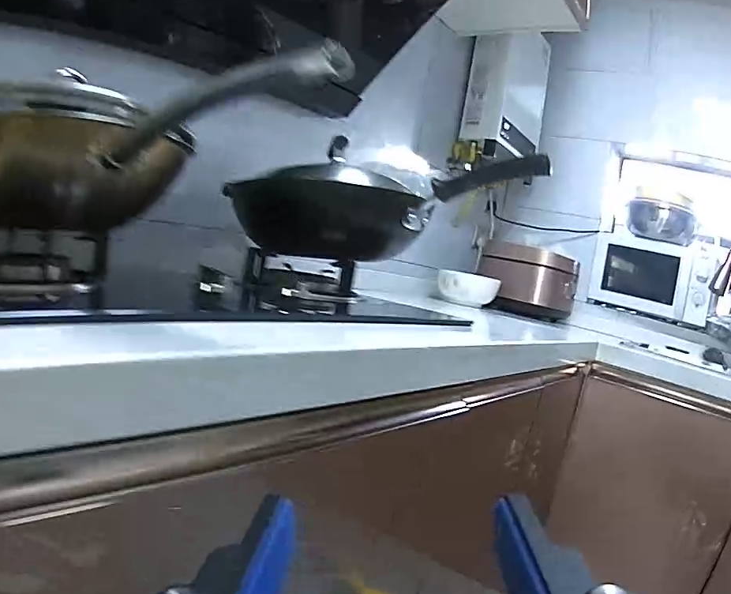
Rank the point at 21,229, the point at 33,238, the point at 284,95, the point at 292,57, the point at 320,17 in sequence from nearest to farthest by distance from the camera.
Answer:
the point at 292,57
the point at 21,229
the point at 33,238
the point at 320,17
the point at 284,95

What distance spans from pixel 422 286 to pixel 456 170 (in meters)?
0.382

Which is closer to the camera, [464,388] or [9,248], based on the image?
[9,248]

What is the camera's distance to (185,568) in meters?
0.275

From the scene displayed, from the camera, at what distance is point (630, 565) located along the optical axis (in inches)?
34.90

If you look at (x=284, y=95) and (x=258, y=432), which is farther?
(x=284, y=95)

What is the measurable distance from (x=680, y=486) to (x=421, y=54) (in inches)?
51.60

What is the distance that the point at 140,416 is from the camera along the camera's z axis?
239 millimetres

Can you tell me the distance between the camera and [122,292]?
42.1 centimetres

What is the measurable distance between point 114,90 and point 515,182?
141.5 cm

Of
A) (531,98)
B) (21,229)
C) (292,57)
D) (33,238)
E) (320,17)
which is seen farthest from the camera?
(531,98)

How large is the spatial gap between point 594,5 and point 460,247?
1.224 meters

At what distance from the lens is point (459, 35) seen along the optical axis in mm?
1387

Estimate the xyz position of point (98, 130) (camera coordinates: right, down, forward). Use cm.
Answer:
(-22.0, -14.5, 34.2)

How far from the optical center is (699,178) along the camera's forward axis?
1368mm

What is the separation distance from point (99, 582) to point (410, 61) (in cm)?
135.5

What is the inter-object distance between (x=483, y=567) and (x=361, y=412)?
0.573 m

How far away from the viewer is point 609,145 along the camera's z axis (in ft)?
5.051

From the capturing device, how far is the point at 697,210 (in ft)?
4.456

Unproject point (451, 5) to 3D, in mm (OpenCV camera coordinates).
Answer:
(226, -854, 1202)

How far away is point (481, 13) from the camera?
3.961 ft

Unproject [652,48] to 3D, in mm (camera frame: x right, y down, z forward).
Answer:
(1039, -994, 1425)

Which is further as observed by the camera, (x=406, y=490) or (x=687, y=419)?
(x=687, y=419)
